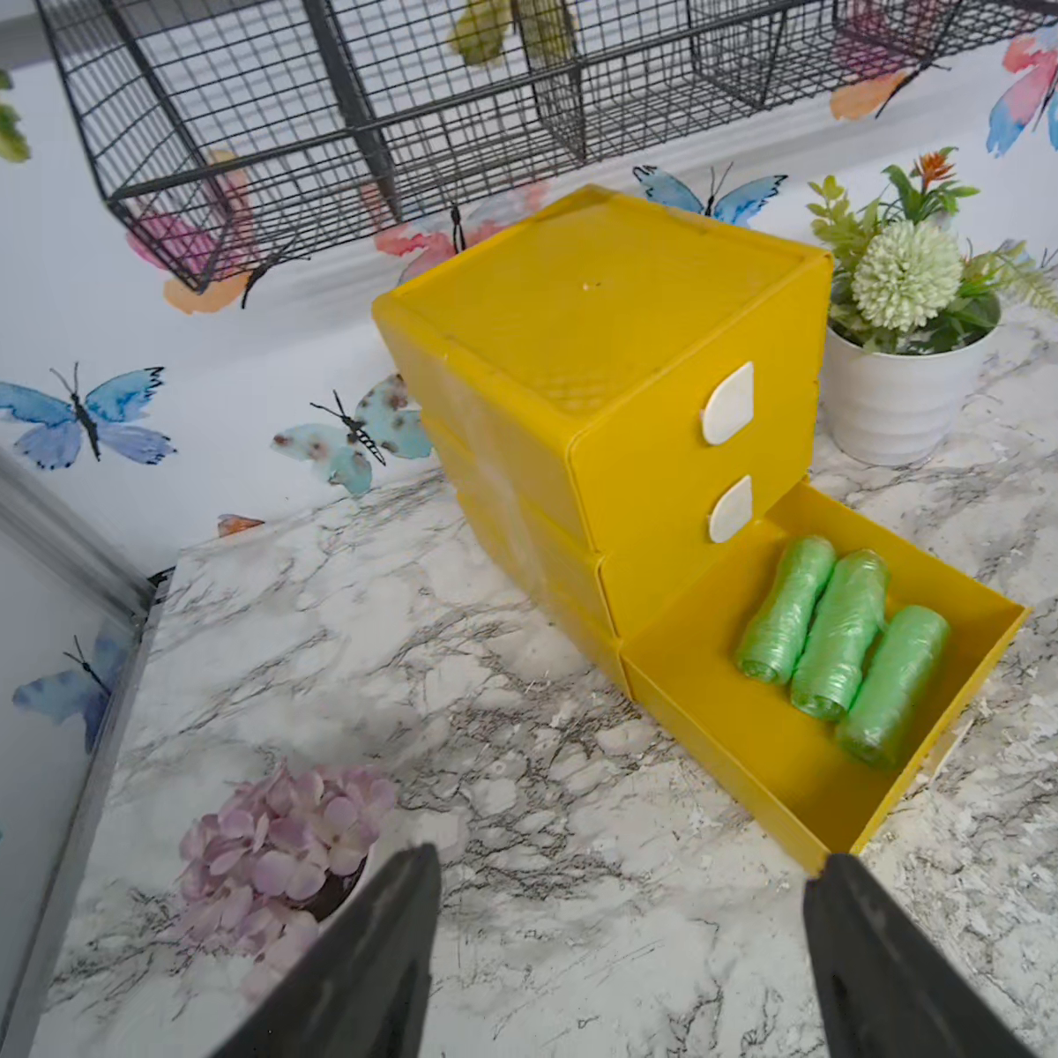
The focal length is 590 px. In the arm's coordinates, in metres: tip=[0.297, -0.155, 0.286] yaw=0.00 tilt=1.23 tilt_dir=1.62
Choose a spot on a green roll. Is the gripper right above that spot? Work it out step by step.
Green roll: at (773, 641)
Going straight down, the gripper lands at: (691, 1049)
Offset right in the image ≈ 0.071 m
Offset up in the image ≈ 0.189 m
Image right, in the arm's axes = (cos(yaw), sin(yaw)) = (cos(0.00), sin(0.00)) = (1.000, 0.000)
Image up, in the arm's axes = (-sin(yaw), cos(yaw)) = (0.000, 1.000)
Move = offset right * image right + offset up * image up = 0.071 * (1.000, 0.000) + 0.189 * (0.000, 1.000) = (0.071, 0.189) m
New position = tip + move = (0.297, -0.155) + (0.071, 0.189) = (0.368, 0.034) m
Distance to move = sqrt(0.071^2 + 0.189^2) = 0.202 m
Lined up (within 0.02 m)? 0.202 >= 0.02, so no
